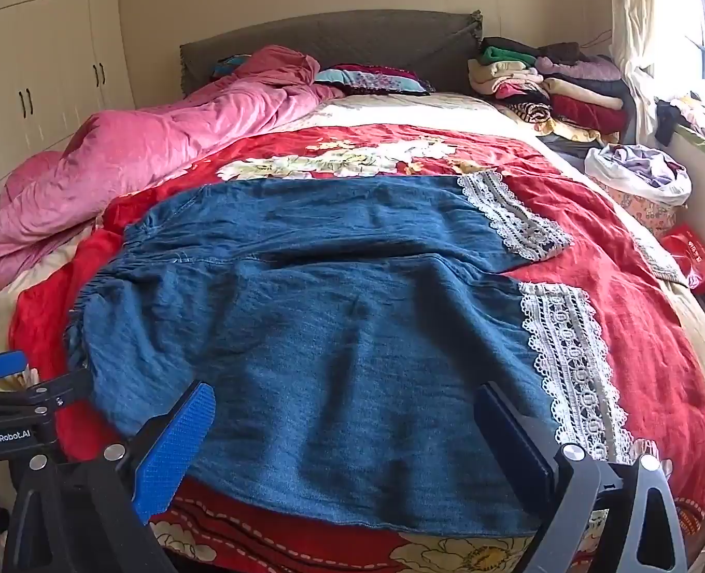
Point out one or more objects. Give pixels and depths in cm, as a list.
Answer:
- crumpled pink quilt [141, 163]: 51.2 cm

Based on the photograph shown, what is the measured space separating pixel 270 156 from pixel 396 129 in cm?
33.6

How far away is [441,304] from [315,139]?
576mm

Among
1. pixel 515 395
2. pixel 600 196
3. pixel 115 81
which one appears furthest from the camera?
pixel 115 81

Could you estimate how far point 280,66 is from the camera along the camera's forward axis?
4.458ft

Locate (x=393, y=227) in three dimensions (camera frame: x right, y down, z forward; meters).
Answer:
(0.043, -0.062, 0.328)

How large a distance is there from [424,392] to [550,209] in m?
0.29

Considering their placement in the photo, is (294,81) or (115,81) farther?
(115,81)

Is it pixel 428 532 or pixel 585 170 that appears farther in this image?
pixel 585 170

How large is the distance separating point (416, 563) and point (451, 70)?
2260mm

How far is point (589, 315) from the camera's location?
0.21 m

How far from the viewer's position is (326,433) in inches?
6.71

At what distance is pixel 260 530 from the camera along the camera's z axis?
153 millimetres

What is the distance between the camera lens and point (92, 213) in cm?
46.3

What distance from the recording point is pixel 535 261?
0.888ft

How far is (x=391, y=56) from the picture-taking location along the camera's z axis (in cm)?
164.0

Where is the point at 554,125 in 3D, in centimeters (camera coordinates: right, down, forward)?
(105.9, -84.8, 125.6)

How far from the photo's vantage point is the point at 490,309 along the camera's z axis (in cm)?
23.4
